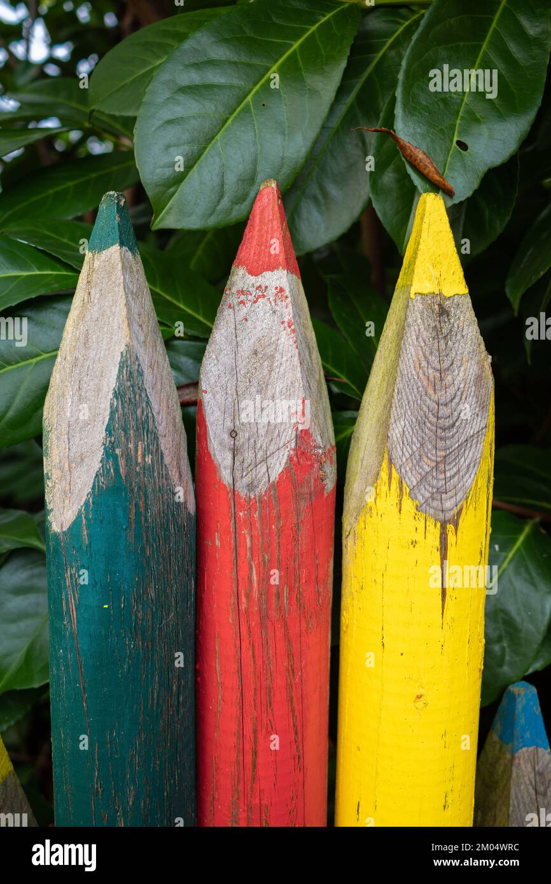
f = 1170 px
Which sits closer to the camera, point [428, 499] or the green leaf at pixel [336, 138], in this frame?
point [428, 499]

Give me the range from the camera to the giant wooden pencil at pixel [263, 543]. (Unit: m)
0.614 metres

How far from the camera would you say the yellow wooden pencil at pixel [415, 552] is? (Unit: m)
0.614 metres

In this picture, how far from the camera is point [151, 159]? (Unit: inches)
25.8 inches

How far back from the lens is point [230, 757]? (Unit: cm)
64.2 centimetres

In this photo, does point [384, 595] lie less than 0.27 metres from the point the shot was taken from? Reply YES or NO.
NO

